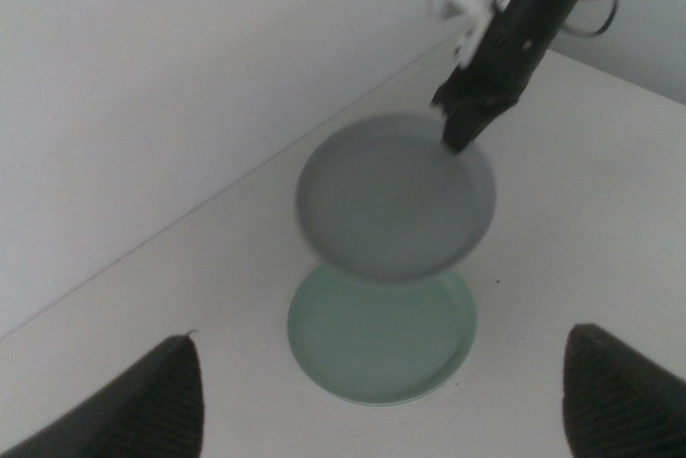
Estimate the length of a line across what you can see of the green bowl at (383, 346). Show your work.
Actual size ≈ 18.2 cm
Edge pixels: (288, 332), (472, 342)
Apparent size = sqrt((472 - 288)^2 + (342 - 332)^2) = 184 px
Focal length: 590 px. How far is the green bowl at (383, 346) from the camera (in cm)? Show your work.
Distance = focal length * actual size / apparent size = 590 * 18.2 / 184 = 58.4 cm
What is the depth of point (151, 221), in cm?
70.9
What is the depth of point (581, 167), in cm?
69.4
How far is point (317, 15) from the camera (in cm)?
72.3
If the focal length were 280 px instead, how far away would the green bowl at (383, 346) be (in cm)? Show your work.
Distance = focal length * actual size / apparent size = 280 * 18.2 / 184 = 27.7 cm
